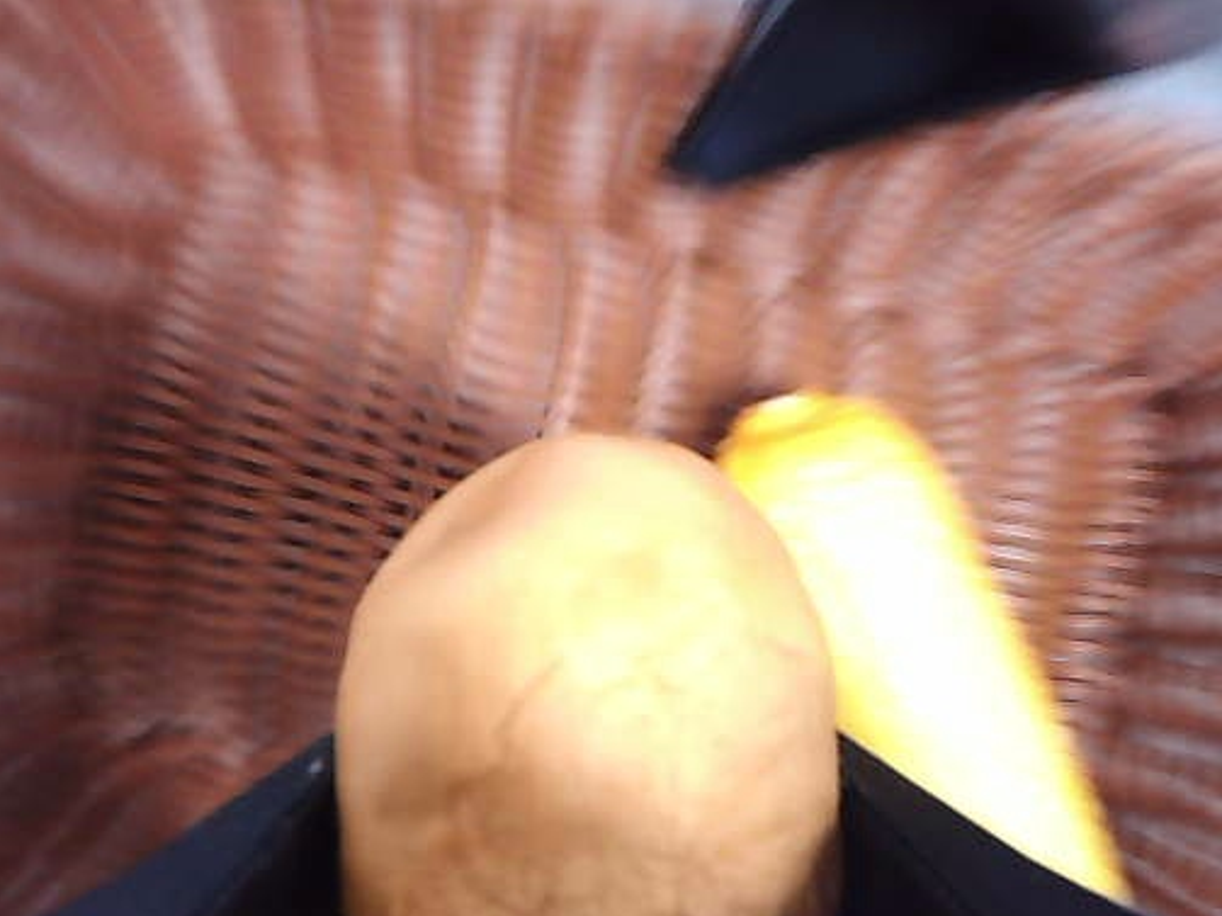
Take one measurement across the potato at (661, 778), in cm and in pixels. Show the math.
True size ≈ 4.8 cm
Opposite edges: (338, 778), (836, 778)
Size in pixels = 836 - 338 = 498 px
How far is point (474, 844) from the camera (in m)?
0.094
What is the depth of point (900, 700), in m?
0.234
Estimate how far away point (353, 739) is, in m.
0.104
